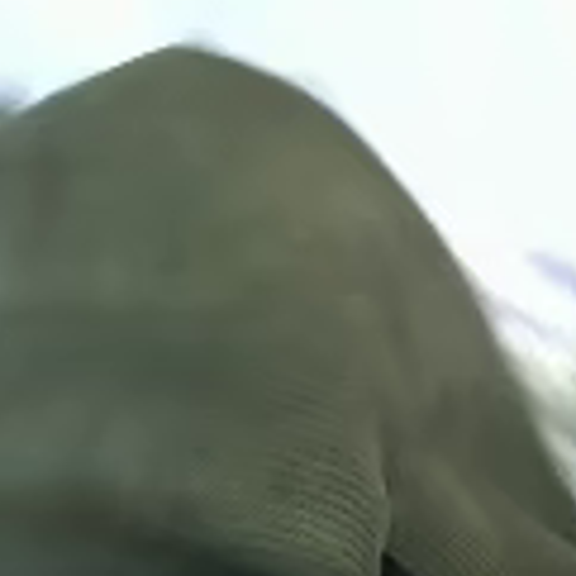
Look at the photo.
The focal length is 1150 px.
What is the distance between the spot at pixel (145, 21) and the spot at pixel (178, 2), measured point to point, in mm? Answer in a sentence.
The 3D distance between the spot at pixel (145, 21) and the spot at pixel (178, 2) comes to 24 mm.
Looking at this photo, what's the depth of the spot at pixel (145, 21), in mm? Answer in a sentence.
The camera depth at the spot at pixel (145, 21) is 528 mm.
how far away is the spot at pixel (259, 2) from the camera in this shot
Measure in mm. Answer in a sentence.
The range from the camera to the spot at pixel (259, 2) is 551 mm.
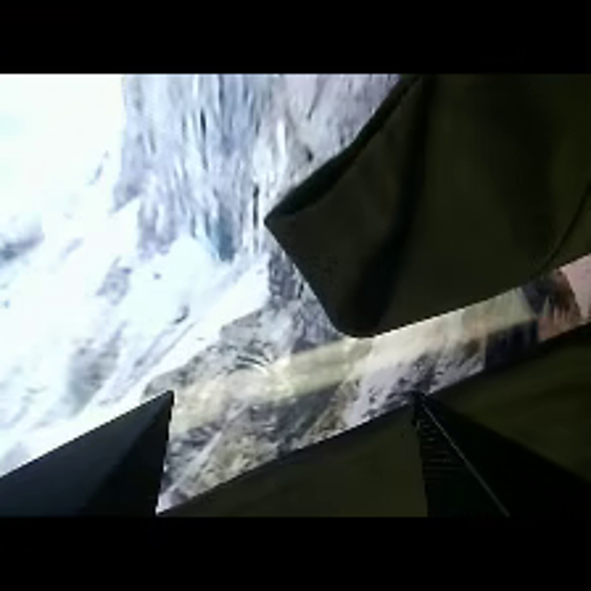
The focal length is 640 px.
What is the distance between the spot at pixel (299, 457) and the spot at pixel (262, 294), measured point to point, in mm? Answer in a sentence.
The 3D distance between the spot at pixel (299, 457) and the spot at pixel (262, 294) comes to 77 mm.
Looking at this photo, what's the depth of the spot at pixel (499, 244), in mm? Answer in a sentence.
The camera depth at the spot at pixel (499, 244) is 292 mm.
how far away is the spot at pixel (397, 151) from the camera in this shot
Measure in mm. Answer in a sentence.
The range from the camera to the spot at pixel (397, 151) is 262 mm.
